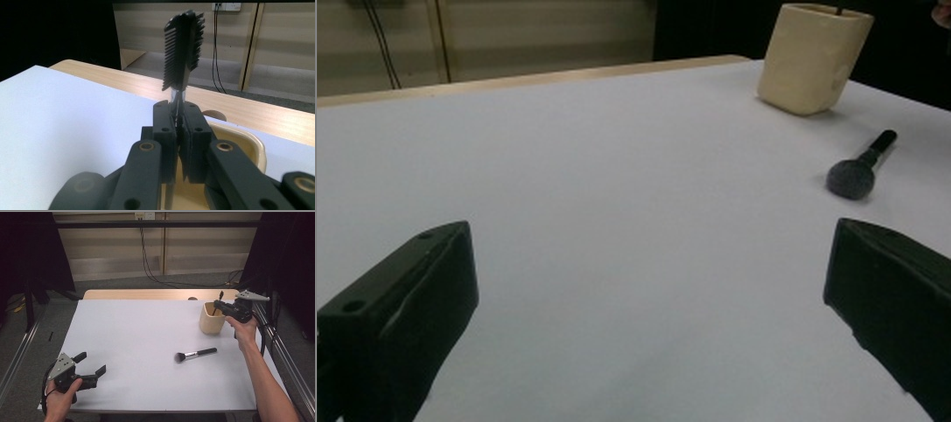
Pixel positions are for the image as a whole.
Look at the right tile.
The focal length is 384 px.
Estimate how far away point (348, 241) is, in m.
0.220
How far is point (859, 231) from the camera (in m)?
0.083
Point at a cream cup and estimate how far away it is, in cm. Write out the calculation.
Position in the image: (815, 56)
Edges: (769, 45), (850, 70)
Size in the image = √((850 − 769)² + (70 − 45)²) = 85 px
Real size ≈ 9.7 cm
Depth = focal length × real size / size in the image = 384 × 9.7 / 85 = 43.8 cm
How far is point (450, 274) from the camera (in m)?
0.080
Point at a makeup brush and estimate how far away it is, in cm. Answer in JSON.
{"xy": [859, 166], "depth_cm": 30.7}
